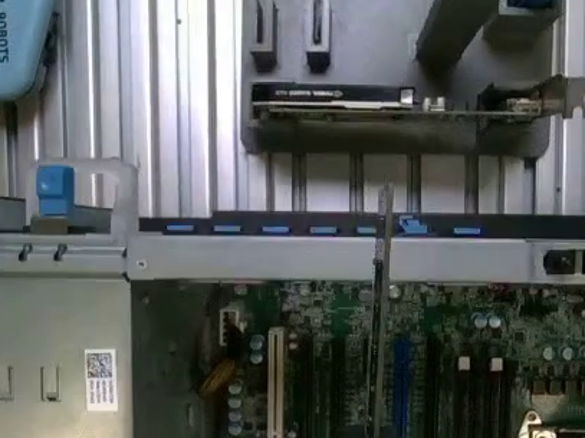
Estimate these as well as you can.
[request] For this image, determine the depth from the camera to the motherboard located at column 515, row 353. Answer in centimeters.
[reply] Around 35.9 centimeters.
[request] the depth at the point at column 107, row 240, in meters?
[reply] Around 0.230 meters.
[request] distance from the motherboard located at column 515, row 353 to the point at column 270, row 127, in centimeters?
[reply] Around 21.9 centimeters.
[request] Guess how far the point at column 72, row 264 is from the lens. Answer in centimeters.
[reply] Around 22.9 centimeters.
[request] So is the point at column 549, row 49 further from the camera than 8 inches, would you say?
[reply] Yes.
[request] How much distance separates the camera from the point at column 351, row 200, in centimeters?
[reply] Around 39.2 centimeters.
